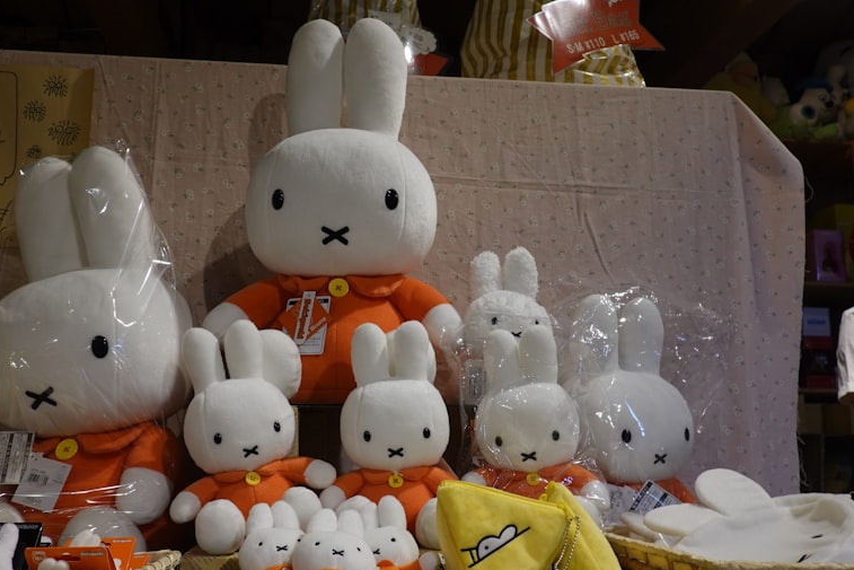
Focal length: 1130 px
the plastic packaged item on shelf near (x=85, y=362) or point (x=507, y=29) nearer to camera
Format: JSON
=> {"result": "plastic packaged item on shelf near (x=85, y=362)"}
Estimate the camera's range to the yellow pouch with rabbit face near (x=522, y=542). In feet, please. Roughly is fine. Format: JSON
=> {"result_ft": 3}
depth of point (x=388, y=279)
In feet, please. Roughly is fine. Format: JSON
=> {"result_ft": 5}
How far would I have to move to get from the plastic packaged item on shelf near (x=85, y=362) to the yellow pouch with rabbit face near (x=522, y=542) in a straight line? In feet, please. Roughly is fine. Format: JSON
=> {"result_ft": 2}
